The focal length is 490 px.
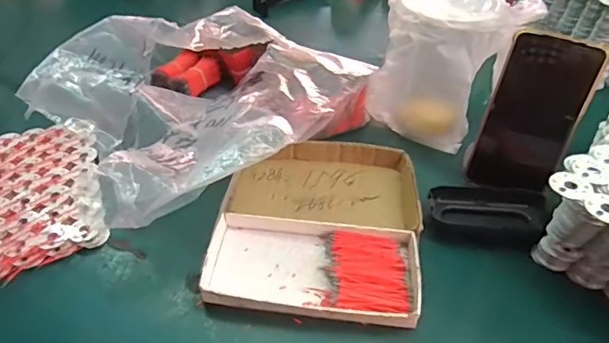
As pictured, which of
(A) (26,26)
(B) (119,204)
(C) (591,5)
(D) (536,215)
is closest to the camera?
(B) (119,204)

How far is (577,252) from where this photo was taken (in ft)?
1.435

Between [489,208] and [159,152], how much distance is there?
1.112 feet

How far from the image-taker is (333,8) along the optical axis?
878 mm

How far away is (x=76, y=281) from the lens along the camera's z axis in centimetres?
44.8

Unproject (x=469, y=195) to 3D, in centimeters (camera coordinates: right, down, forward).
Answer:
(16.8, 2.5, 51.5)

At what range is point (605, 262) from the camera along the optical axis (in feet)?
1.394

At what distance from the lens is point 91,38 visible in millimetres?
571

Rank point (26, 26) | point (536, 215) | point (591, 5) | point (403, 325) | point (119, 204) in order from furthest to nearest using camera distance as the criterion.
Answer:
point (26, 26), point (591, 5), point (536, 215), point (119, 204), point (403, 325)

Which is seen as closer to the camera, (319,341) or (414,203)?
(319,341)

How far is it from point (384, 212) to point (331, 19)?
469 mm

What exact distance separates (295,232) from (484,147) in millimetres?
323

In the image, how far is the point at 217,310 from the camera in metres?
0.427

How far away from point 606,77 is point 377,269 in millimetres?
454

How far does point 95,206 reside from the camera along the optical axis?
1.636ft

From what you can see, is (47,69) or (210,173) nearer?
(210,173)

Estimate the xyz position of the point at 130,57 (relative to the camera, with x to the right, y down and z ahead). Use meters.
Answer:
(-0.208, -0.136, 0.561)

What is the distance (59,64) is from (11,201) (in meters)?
0.172

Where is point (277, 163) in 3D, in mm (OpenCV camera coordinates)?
(-32, -9, 552)

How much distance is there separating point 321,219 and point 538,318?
20.8 centimetres

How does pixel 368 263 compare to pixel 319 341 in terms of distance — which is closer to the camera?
pixel 319 341

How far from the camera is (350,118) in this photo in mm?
600

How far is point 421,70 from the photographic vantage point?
530 mm
